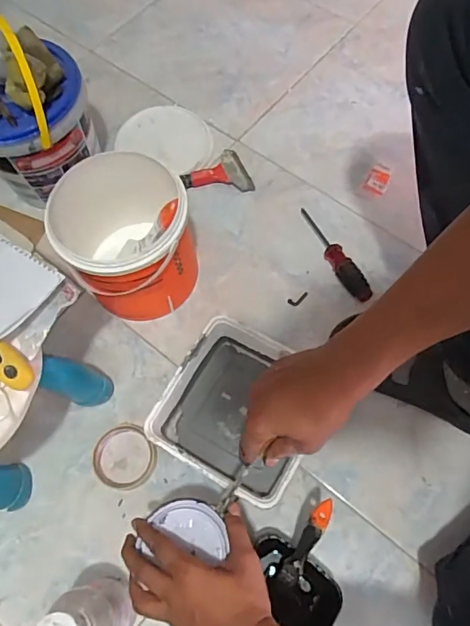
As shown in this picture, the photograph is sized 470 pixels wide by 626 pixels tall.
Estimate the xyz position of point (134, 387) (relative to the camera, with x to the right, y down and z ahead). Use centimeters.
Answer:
(-14.9, 11.0, 71.1)

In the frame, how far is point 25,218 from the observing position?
2.762ft

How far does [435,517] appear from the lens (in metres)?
0.630

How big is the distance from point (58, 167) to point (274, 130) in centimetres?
39.2

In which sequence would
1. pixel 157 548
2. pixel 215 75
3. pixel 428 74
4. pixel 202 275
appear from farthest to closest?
pixel 215 75 → pixel 202 275 → pixel 157 548 → pixel 428 74

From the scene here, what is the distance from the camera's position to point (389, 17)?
3.220 ft

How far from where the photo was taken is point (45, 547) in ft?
2.089

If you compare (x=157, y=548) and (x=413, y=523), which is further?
(x=413, y=523)

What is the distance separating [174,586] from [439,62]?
539 mm

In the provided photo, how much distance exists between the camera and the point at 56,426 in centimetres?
68.9

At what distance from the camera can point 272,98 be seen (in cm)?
91.7

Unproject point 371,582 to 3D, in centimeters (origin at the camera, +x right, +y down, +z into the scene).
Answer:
(17.1, 33.9, 60.4)

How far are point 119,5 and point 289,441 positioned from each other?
3.409ft

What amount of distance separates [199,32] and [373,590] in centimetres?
103.9

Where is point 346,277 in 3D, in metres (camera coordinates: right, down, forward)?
(0.170, -0.055, 0.737)

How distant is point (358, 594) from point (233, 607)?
229mm

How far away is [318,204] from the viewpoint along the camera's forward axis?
82.3cm

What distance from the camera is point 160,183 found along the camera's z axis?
71.7 cm

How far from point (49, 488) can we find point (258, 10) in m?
1.016

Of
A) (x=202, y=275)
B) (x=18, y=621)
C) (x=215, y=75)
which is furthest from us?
(x=215, y=75)

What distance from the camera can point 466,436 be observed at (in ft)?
2.180
